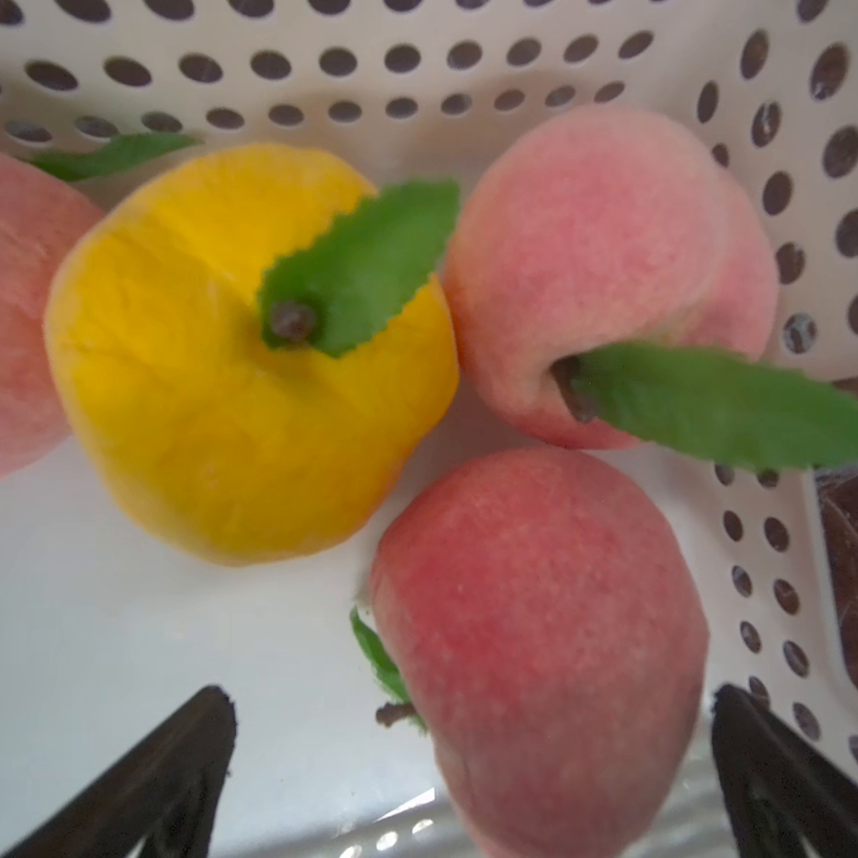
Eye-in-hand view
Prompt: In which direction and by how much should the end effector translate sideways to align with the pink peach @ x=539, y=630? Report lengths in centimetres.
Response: 1.2cm right

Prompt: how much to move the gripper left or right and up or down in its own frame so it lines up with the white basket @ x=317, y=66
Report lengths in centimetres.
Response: 3.5cm left; 10.9cm up

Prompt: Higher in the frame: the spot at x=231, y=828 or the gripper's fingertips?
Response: the gripper's fingertips

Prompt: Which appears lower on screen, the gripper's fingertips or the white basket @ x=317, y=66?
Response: the gripper's fingertips

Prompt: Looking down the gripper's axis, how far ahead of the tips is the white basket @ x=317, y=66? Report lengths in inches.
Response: roughly 2.8in

